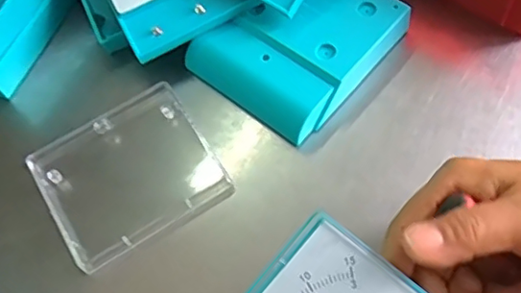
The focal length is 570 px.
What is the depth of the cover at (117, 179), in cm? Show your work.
Edges: (53, 221), (204, 138)
Physical size ≈ 10.5 cm
Size in pixels = √((204 - 53)² + (221 - 138)²) = 172 px
Depth = focal length × physical size / size in pixels = 570 × 10.5 / 172 = 34.8 cm
